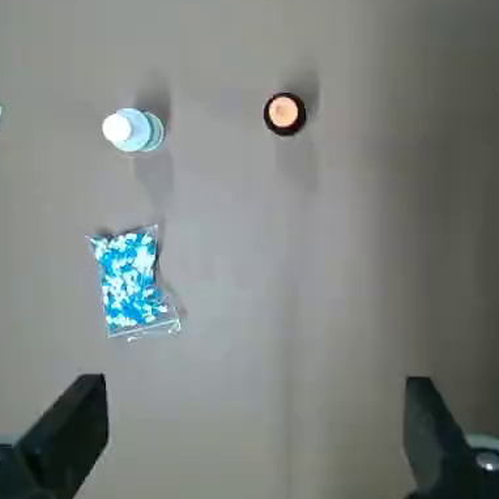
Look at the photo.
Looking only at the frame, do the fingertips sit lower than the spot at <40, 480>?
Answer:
No.
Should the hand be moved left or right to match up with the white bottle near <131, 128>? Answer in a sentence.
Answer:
For alignment with the white bottle near <131, 128>, the direction of travel is left.
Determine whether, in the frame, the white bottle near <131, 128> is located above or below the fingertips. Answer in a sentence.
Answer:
The white bottle near <131, 128> appears above the fingertips in the frame.
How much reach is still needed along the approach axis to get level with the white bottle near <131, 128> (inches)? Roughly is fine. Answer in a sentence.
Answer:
Looking down the gripper's axis, the fingertips are behind the white bottle near <131, 128> by 15 in.
